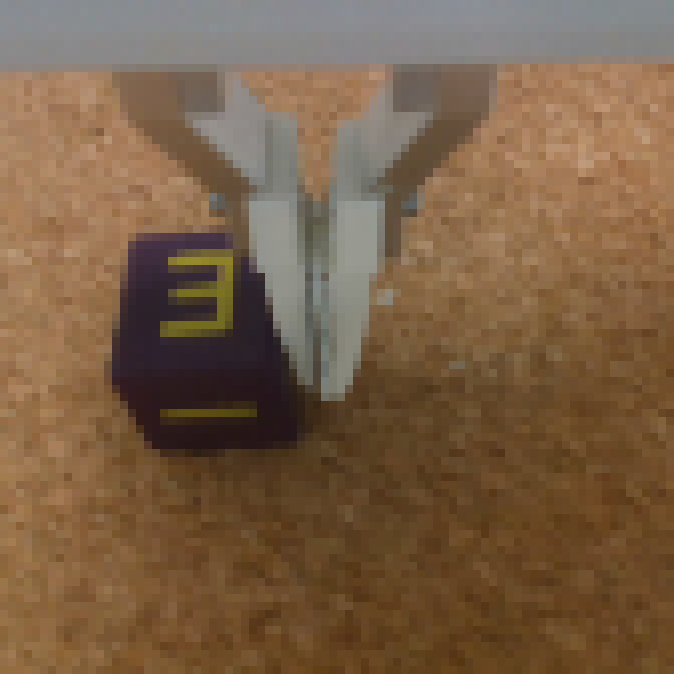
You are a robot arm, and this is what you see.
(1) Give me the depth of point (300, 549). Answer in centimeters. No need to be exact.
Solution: 18 centimeters
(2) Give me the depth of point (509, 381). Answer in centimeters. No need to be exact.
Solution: 20 centimeters
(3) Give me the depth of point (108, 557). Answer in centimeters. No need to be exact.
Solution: 18 centimeters
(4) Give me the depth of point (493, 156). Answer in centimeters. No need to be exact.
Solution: 24 centimeters
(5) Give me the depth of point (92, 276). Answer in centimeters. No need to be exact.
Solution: 22 centimeters
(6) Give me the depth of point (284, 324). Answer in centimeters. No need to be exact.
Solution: 16 centimeters
